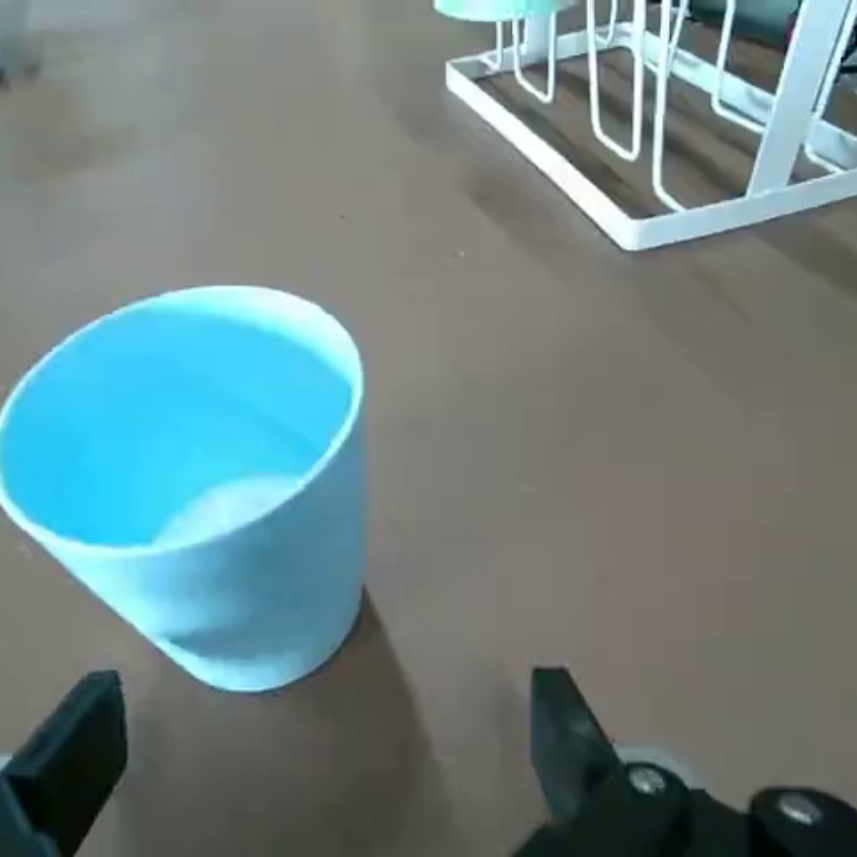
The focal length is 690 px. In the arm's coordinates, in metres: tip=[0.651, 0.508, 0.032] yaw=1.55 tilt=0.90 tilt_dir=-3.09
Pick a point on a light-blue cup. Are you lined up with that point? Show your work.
Light-blue cup: at (177, 454)
Spot straight below the gripper: (349, 722)
Offset right in the picture ~ -0.043 m
Offset up in the picture ~ 0.060 m
Picture right, in the arm's axes = (cos(yaw), sin(yaw)) = (cos(1.55), sin(1.55)) = (0.021, 1.000)
Picture up, in the arm's axes = (-sin(yaw), cos(yaw)) = (-1.000, 0.021)
Move = offset right * picture right + offset up * picture up = -0.043 * (0.021, 1.000) + 0.060 * (-1.000, 0.021) = (-0.061, -0.042) m
Goal = tip + move = (0.651, 0.508) + (-0.061, -0.042) = (0.590, 0.466) m
Length of the move = sqrt((-0.061)**2 + (-0.042)**2) = 0.074 m
Lined up (within 0.02 m)? 0.074 >= 0.02, so no
